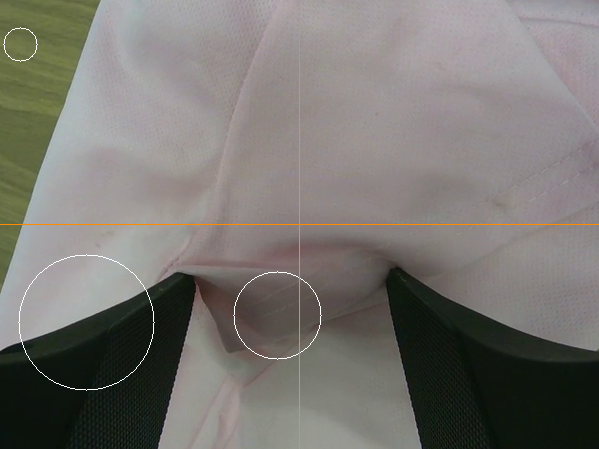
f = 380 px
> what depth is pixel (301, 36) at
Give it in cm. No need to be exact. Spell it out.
thirteen centimetres
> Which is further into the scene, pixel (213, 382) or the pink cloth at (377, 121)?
pixel (213, 382)
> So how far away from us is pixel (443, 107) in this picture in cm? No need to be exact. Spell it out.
thirteen centimetres
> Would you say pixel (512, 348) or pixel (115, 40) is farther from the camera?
pixel (115, 40)
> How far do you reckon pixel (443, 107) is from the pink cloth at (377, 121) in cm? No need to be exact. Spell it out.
two centimetres
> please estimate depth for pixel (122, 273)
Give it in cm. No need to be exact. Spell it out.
eighteen centimetres
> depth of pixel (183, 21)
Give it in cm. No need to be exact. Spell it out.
fourteen centimetres
